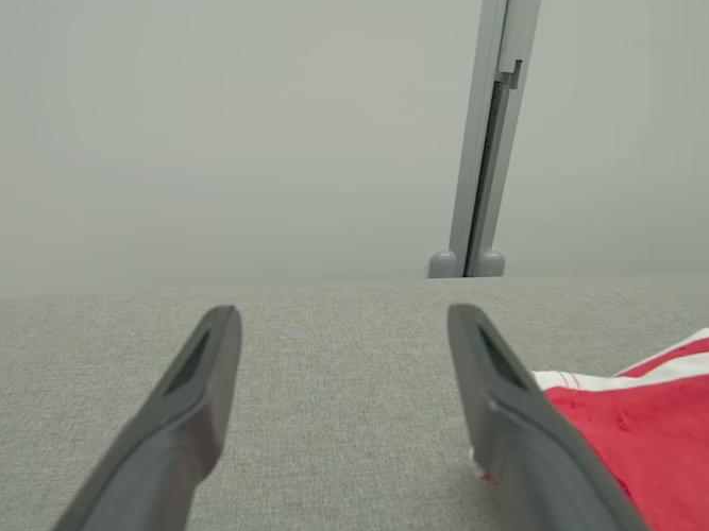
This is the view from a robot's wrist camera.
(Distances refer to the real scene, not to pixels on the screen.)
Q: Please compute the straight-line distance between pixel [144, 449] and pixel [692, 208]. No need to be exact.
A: ~36 inches
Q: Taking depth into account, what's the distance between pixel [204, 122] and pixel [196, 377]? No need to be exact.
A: ~25 inches
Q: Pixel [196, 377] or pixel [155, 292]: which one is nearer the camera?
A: pixel [196, 377]
